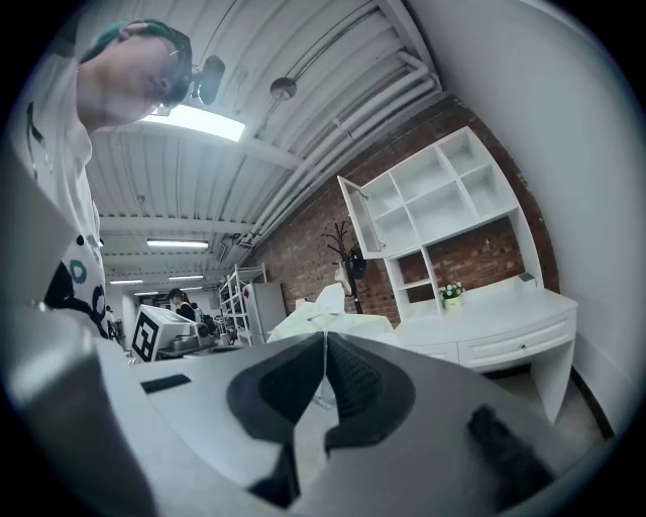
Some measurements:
The camera sees the surface at (318, 174) at a depth of 1.88 m.
The camera sees the surface at (400, 237) at a depth of 1.27 m.
The camera sees the surface at (420, 186) at a depth of 1.12 m.
